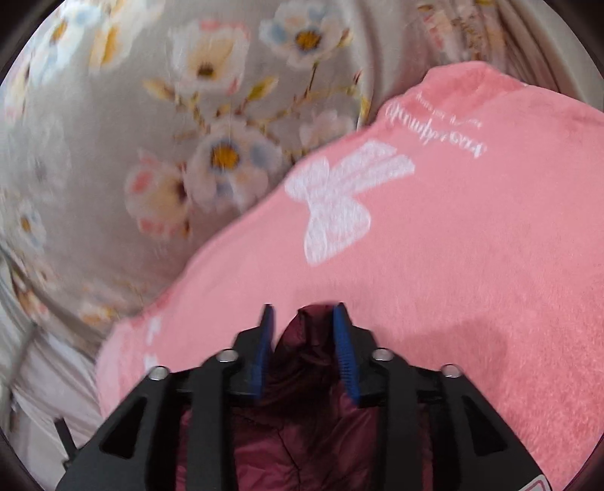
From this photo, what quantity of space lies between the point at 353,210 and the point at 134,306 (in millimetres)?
721

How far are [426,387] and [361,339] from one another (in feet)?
0.112

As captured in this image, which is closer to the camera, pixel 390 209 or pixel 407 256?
pixel 407 256

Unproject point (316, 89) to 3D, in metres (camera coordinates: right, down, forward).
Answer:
(0.026, -0.334, 0.394)

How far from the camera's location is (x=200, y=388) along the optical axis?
6.0cm

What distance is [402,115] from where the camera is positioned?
383mm

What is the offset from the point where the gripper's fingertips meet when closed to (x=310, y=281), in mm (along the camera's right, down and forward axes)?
(8, -1, 159)

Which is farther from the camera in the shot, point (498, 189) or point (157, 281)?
point (157, 281)

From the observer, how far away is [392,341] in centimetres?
17.2

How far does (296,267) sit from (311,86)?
0.364m

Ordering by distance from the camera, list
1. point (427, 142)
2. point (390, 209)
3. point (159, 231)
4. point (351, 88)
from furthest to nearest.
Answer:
1. point (159, 231)
2. point (351, 88)
3. point (427, 142)
4. point (390, 209)

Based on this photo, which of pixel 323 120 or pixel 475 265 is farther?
pixel 323 120

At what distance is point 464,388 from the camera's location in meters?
0.055

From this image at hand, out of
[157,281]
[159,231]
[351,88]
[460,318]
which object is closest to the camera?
[460,318]

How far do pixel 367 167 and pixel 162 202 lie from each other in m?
0.422

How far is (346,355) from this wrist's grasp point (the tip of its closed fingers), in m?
0.049

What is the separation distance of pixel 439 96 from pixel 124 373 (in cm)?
105.5

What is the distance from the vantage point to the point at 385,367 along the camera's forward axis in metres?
0.069

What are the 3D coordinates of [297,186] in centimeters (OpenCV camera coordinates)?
(-1.3, -13.8, 47.6)

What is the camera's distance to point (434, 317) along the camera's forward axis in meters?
0.159

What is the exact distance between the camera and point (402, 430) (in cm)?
4.4

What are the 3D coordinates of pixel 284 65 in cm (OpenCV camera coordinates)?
(-3.8, -36.2, 34.5)

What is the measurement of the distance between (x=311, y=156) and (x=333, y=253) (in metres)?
0.296

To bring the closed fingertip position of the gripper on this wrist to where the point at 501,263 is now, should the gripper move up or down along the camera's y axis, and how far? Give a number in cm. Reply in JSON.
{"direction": "up", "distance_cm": 2.8}

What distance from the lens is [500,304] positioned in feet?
0.406

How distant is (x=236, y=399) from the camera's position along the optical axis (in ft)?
0.213

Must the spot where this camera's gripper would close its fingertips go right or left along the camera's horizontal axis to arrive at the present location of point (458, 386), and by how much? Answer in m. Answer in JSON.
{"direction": "right", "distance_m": 0.051}
